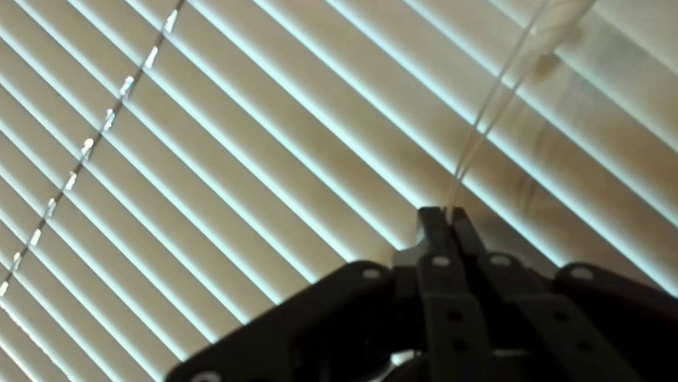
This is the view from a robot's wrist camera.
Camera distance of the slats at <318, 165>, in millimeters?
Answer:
212
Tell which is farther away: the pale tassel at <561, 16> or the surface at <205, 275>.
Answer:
surface at <205, 275>
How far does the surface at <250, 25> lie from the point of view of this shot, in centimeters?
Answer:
21.4
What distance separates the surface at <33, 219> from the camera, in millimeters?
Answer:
259
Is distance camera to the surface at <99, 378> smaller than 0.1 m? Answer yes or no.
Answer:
No
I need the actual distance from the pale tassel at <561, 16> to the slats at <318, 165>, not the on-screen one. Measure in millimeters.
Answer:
109
